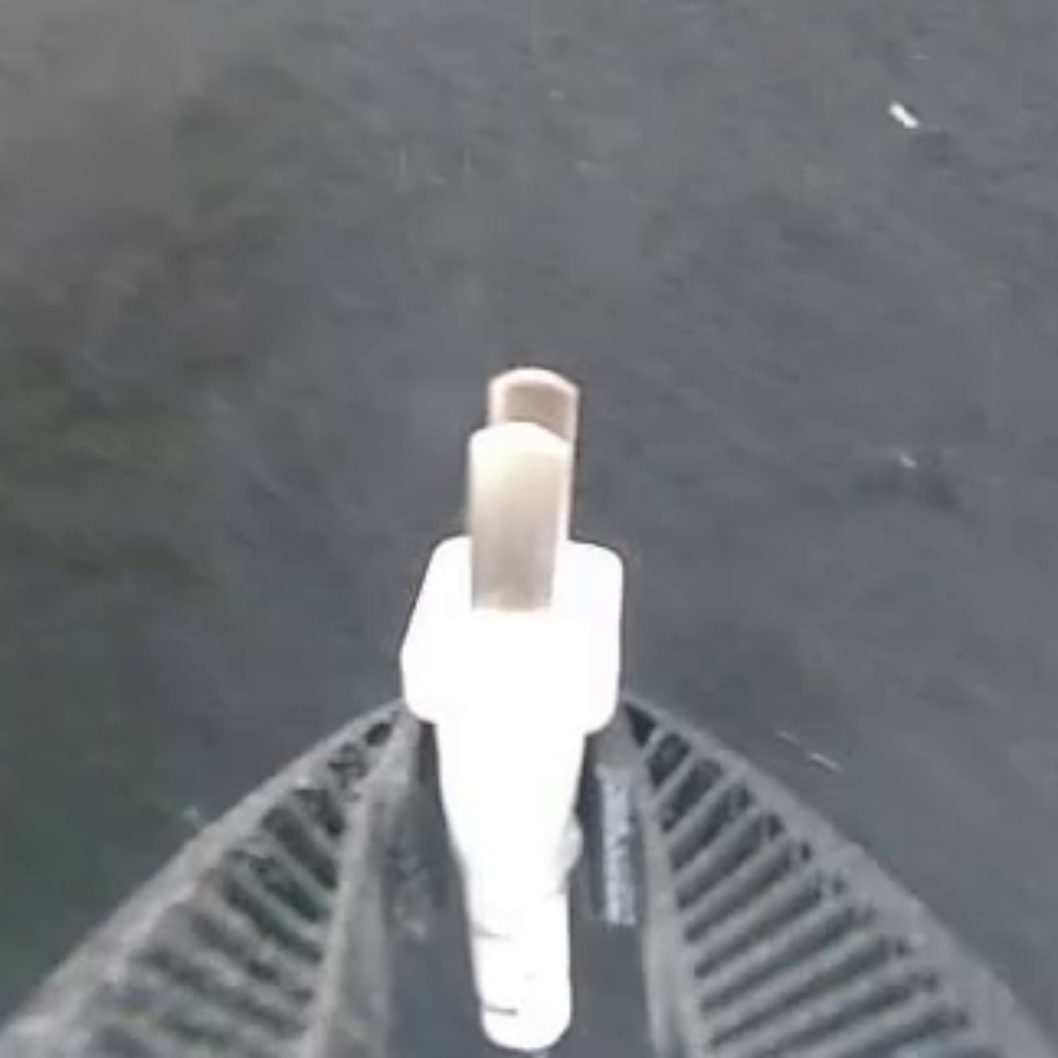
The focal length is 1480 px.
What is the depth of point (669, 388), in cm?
17.4
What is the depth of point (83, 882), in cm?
15.0
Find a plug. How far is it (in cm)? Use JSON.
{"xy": [522, 601], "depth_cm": 10.6}
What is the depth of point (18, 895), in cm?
14.8
